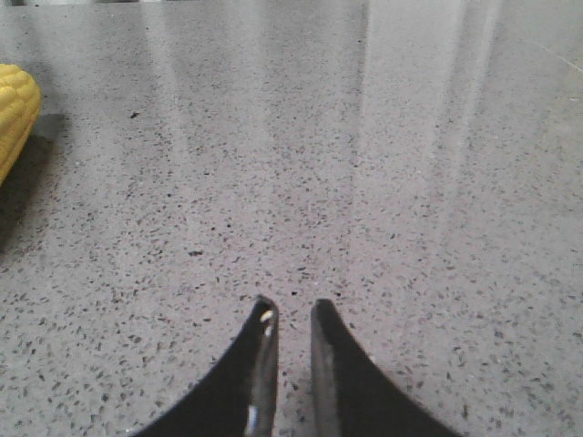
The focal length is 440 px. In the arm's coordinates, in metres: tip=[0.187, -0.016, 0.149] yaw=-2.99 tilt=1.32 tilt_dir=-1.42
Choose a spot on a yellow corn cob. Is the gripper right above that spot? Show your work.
Yellow corn cob: at (19, 88)
Going straight down, the gripper lands at: (300, 409)
Error right in the image ≈ -0.154 m
Error up in the image ≈ 0.175 m
Image right, in the arm's axes = (cos(yaw), sin(yaw)) = (cos(-2.99), sin(-2.99)) = (-0.989, -0.151)
Image up, in the arm's axes = (-sin(yaw), cos(yaw)) = (0.151, -0.989)
Move = error right * image right + error up * image up = -0.154 * (-0.989, -0.151) + 0.175 * (0.151, -0.989) = (0.179, -0.150) m
New position = tip + move = (0.187, -0.016) + (0.179, -0.150) = (0.366, -0.166) m
Length of the move = sqrt(0.179^2 + (-0.150)^2) = 0.234 m
Lined up (within 0.02 m)? 0.234 >= 0.02, so no
